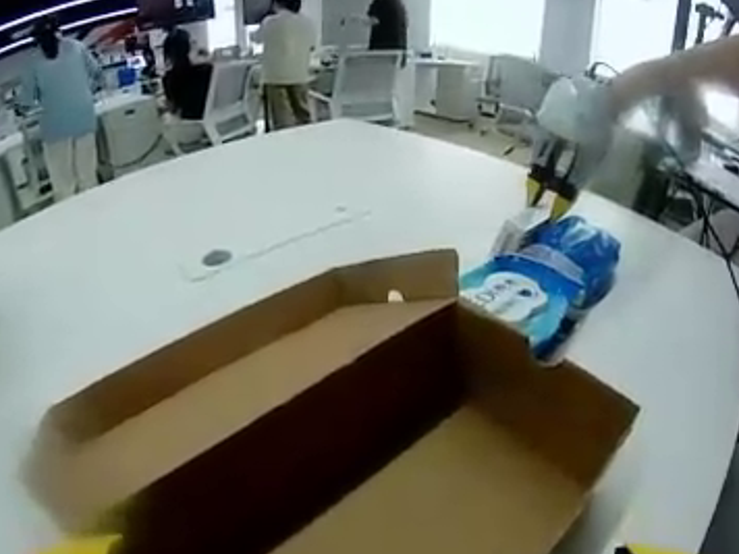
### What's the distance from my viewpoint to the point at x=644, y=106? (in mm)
411

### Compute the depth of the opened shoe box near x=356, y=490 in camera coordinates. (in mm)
270

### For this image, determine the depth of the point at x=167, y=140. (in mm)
2543

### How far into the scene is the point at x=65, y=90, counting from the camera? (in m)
1.916

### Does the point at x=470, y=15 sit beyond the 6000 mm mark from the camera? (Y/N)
N

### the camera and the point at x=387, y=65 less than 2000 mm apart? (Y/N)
N

